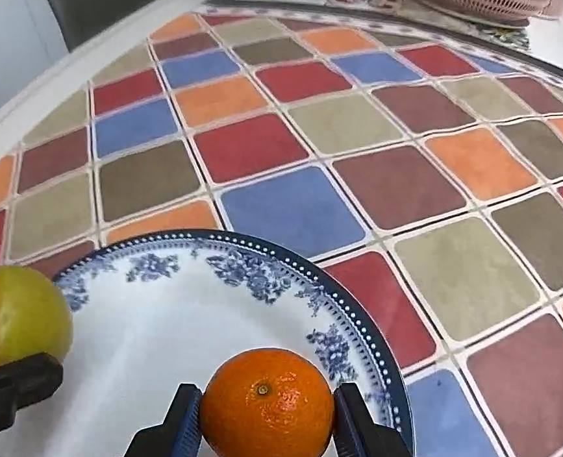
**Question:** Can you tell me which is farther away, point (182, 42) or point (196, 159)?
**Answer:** Point (182, 42).

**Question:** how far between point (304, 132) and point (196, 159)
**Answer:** Approx. 79 millimeters.

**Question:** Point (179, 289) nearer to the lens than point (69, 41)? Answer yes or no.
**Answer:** Yes.

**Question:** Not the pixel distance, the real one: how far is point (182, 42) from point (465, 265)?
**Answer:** Approx. 388 millimeters.

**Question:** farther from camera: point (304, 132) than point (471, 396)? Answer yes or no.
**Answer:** Yes.

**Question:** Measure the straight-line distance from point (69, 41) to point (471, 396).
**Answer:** Approx. 765 millimeters.

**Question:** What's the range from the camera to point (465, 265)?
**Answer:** Approx. 206 millimeters.

